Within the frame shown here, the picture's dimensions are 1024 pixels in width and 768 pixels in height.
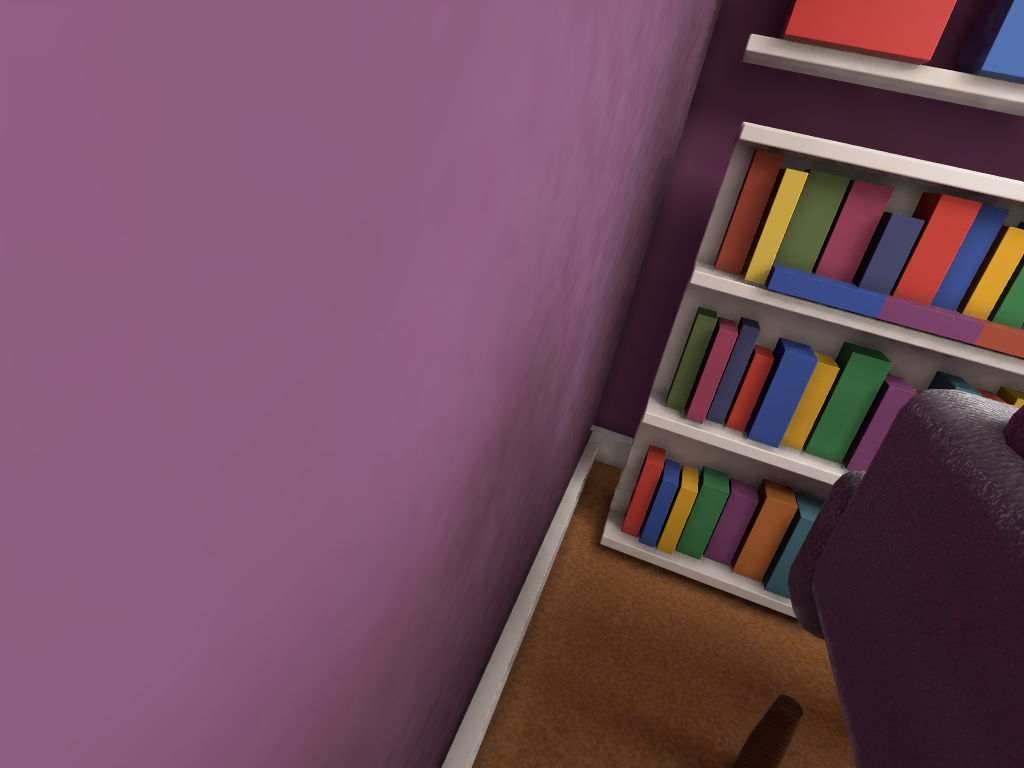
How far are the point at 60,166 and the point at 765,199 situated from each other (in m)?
1.52

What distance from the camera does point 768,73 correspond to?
5.811 ft

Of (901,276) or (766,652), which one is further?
(766,652)

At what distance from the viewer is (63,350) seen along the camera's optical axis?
130 mm

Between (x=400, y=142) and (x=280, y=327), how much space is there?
9.4 cm

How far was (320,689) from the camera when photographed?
0.35 meters

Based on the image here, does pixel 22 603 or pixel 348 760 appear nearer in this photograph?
pixel 22 603

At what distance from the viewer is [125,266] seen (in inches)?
5.43

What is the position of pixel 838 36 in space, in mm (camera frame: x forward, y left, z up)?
(1429, -800, 852)

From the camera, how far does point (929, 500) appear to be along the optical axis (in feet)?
2.30

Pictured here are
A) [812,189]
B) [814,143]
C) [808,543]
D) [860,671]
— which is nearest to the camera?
[860,671]

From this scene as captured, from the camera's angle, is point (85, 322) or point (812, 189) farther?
point (812, 189)

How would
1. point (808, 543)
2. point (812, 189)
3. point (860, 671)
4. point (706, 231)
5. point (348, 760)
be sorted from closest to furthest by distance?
point (348, 760) → point (860, 671) → point (808, 543) → point (812, 189) → point (706, 231)

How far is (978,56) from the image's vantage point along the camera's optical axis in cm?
140.8

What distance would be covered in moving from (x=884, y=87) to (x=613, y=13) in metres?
1.49

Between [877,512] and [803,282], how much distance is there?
700mm

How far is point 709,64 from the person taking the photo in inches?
71.25

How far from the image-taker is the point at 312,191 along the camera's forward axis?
0.20m

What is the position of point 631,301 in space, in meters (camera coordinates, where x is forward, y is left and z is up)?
(2.122, -0.435, 0.300)

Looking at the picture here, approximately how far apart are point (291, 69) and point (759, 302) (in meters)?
1.43

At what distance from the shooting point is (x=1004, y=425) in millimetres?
708

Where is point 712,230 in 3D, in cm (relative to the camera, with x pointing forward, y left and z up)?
(154.7, -53.2, 40.7)

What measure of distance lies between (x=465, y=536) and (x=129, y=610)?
18.11 inches
